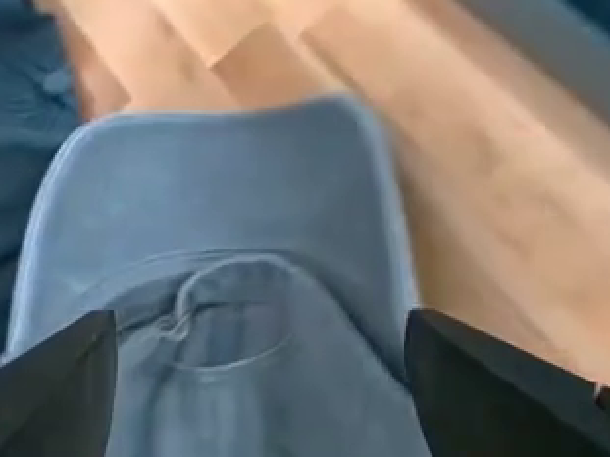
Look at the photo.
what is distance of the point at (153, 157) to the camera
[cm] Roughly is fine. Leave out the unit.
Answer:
30
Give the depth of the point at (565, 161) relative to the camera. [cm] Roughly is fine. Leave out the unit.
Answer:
28
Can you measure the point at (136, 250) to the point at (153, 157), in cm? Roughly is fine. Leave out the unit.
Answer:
5
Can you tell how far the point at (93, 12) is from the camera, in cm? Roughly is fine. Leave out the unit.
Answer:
37
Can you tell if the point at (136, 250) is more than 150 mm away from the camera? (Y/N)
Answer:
Y.
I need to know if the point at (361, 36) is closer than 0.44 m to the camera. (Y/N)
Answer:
Y.
